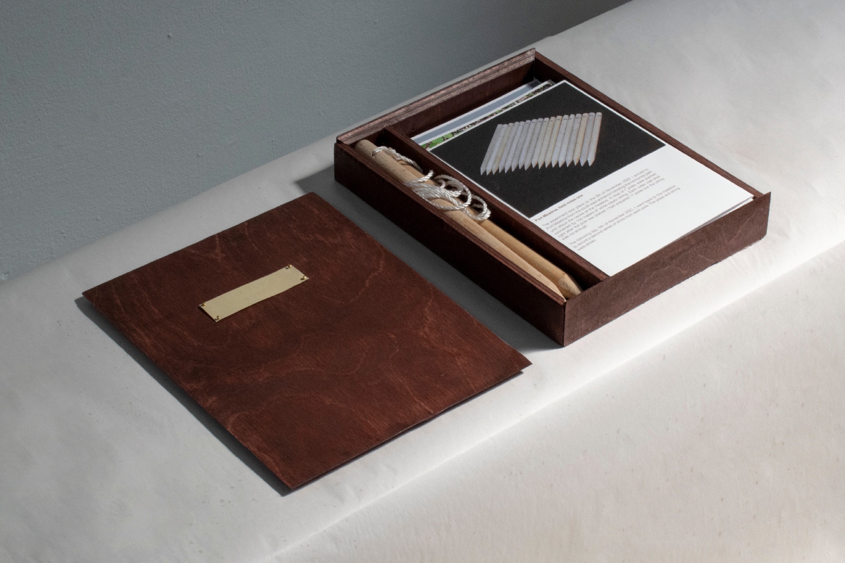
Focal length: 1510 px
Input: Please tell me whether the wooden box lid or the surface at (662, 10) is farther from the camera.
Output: Depth comparison of the wooden box lid and the surface at (662, 10): the farther is the surface at (662, 10).
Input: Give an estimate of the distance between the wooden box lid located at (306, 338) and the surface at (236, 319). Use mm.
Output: The actual distance between the wooden box lid located at (306, 338) and the surface at (236, 319) is close to 55mm.
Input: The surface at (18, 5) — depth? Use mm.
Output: The picture puts the surface at (18, 5) at a depth of 1391mm.
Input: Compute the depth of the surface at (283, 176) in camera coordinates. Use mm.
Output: Relative to the camera, the surface at (283, 176) sits at a depth of 1178mm.
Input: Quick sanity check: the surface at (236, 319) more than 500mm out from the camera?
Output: Yep.
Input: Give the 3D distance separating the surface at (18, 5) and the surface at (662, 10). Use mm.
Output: The Euclidean distance from the surface at (18, 5) to the surface at (662, 10) measures 591mm.
